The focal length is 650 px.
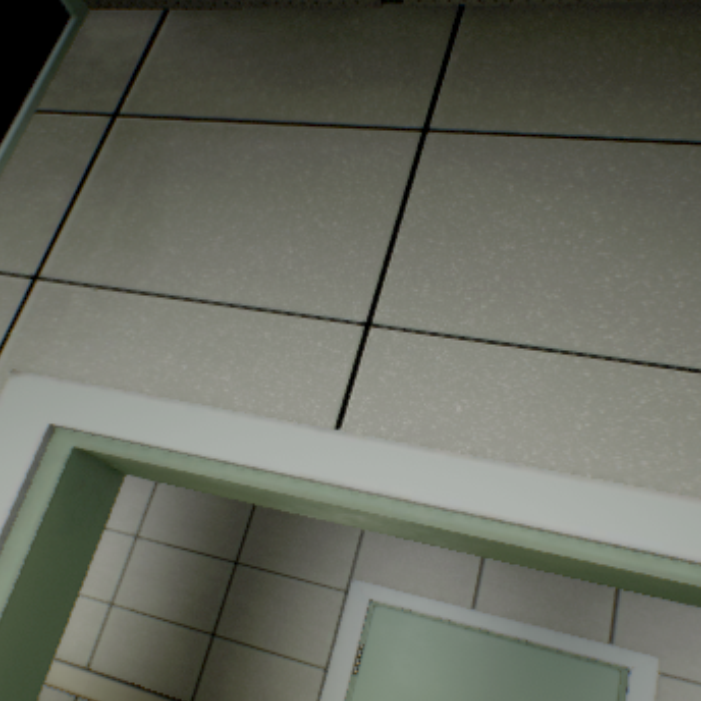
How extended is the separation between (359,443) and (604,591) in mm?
3329

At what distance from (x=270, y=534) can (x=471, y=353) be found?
357 cm

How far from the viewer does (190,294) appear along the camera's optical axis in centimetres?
142

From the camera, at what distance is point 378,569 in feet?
13.7

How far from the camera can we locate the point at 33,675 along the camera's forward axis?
1.27 m

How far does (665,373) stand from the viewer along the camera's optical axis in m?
1.11

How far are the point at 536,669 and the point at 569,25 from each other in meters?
3.43

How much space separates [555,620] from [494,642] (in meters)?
0.39

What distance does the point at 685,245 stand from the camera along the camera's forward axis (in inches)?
47.7

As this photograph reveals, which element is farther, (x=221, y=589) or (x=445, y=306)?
(x=221, y=589)

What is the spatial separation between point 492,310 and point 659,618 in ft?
10.9

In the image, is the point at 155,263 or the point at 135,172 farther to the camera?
the point at 135,172

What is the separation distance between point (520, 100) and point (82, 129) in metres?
1.09

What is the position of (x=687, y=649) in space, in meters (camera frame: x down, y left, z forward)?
(1.72, -1.94, 3.58)

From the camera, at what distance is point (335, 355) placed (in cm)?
127

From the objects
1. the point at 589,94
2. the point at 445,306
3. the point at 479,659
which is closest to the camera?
the point at 445,306

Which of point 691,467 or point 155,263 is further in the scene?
point 155,263

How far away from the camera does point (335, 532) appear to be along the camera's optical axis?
14.3ft

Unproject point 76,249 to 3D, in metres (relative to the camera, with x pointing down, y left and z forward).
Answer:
(-0.23, 0.64, 1.55)

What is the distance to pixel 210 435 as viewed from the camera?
122 cm

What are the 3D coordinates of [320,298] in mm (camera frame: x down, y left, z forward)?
(-100, 60, 1338)

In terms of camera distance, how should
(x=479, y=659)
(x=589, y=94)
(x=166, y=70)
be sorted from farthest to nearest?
1. (x=479, y=659)
2. (x=166, y=70)
3. (x=589, y=94)

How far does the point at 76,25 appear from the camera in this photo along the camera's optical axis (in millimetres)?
1920
